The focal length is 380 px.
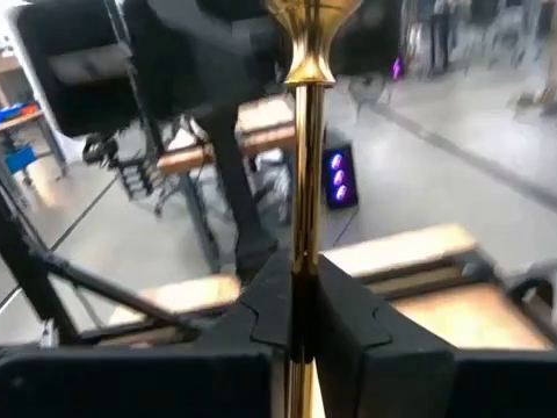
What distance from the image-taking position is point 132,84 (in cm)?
17.8

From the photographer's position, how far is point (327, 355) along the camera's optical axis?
0.082 meters

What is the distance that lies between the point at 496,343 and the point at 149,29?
57.6cm

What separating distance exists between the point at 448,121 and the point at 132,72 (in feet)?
14.102

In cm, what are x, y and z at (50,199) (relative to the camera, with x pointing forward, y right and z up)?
(445.5, -276.5, 11.9)

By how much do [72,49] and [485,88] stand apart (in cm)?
543.2

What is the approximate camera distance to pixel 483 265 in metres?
0.642

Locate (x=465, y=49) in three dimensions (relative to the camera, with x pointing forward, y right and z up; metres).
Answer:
(5.424, 2.670, 2.279)

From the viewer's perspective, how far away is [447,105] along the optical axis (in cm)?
444.6

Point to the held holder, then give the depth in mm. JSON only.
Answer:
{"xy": [302, 139], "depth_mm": 86}

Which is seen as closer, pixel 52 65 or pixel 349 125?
pixel 52 65

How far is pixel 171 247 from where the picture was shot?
9.022 ft

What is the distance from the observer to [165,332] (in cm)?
66.9

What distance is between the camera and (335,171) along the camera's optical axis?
2.668 m

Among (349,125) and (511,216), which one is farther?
(349,125)

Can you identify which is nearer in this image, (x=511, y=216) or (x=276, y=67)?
(x=276, y=67)

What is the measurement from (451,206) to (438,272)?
6.706 feet

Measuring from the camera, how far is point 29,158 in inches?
185.12
